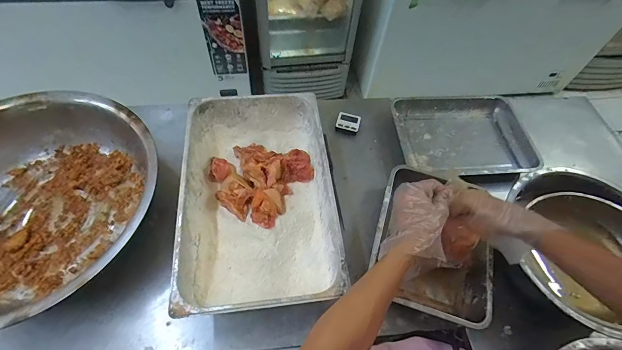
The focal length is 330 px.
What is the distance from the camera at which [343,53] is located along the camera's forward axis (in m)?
2.120

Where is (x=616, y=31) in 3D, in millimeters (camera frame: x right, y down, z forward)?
(1694, -795, 1815)

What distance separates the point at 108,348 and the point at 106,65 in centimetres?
167.5

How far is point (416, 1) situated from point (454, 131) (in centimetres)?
101.0

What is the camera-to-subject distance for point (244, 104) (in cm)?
88.3

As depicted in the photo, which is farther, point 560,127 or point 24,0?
point 24,0

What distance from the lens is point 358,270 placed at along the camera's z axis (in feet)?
2.556

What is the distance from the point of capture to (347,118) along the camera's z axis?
40.19 inches

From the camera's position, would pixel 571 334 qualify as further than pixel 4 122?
No

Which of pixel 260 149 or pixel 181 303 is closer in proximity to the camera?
pixel 181 303

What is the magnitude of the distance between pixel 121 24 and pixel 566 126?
197.0 cm

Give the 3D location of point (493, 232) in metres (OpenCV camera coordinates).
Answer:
(0.304, 0.096, 0.546)

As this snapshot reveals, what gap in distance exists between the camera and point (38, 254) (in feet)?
2.474

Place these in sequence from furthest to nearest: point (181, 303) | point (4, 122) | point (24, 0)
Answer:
point (24, 0)
point (4, 122)
point (181, 303)

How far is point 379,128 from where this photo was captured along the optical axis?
1.010 metres

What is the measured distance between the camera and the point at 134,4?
155.0cm

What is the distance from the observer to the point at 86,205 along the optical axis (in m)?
0.832

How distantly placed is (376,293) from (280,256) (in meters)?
0.368

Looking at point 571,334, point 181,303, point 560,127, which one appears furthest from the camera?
point 560,127

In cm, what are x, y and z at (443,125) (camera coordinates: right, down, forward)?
(41.3, -15.5, 102.2)

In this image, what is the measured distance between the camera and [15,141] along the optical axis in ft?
2.778

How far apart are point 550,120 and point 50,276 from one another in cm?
149.1

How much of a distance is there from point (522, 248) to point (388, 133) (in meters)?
0.541
